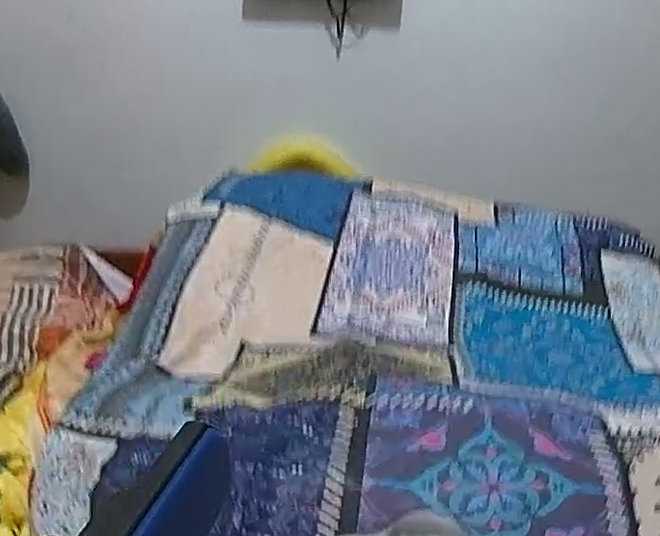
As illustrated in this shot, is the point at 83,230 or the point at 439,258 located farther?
the point at 83,230

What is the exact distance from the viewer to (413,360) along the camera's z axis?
1.903 feet

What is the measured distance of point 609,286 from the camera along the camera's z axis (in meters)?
0.81

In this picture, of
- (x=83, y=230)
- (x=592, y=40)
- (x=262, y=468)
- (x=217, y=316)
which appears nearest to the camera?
(x=262, y=468)

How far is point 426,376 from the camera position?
0.54m

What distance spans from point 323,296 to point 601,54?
3.827ft

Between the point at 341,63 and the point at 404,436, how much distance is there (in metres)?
1.25

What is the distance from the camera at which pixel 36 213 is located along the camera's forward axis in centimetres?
171.4

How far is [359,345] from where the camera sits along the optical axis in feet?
2.08

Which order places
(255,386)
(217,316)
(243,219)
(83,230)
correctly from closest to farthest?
(255,386)
(217,316)
(243,219)
(83,230)

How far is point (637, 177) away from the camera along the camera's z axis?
156.3 centimetres

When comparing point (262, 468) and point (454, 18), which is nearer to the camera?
point (262, 468)

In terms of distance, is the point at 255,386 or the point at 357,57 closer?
the point at 255,386

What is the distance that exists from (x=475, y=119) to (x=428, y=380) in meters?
1.17

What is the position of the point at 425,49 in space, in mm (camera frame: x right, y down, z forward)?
(231, -574, 1470)

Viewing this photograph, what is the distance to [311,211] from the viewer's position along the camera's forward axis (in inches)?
34.64

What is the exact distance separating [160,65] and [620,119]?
1302 mm

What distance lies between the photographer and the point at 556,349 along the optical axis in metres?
0.70

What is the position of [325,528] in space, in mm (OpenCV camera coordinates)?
(-10, 172, 369)

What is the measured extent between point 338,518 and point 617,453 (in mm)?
223

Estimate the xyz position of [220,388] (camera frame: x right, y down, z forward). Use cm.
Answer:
(-10.9, 11.4, 56.0)

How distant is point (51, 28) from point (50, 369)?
1263mm

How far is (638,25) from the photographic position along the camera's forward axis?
4.534ft
